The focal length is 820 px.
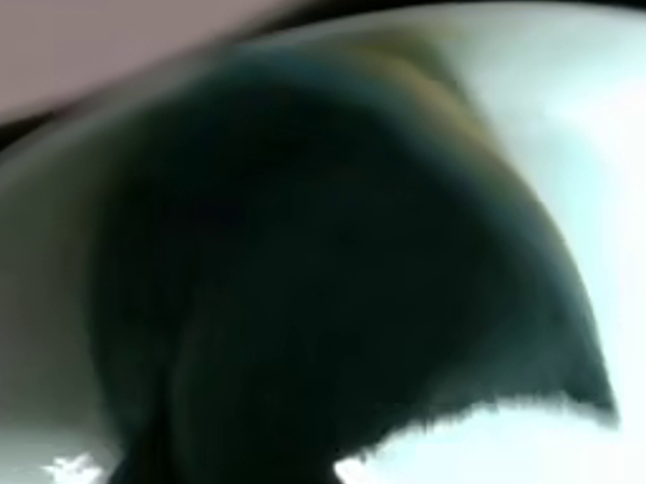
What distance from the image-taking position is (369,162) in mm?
102

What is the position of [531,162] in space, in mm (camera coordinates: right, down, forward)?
(26, -10, 110)

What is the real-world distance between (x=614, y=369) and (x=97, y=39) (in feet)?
0.29

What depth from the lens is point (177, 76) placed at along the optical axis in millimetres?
93

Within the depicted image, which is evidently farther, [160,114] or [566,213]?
[566,213]

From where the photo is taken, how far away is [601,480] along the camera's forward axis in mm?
132

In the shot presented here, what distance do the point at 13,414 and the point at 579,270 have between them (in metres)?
0.08

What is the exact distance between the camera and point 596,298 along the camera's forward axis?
0.12 meters

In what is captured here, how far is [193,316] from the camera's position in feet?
0.32

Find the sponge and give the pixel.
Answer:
[329,286]

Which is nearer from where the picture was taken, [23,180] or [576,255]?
[23,180]

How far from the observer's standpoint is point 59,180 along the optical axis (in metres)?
0.09

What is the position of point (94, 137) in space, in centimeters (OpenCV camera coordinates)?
(-2.6, -1.2, 9.2)

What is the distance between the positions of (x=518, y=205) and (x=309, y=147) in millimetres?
31

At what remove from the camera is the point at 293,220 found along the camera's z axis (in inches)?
3.92

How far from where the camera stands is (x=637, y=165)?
11.2 cm

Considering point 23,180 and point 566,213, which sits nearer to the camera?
point 23,180
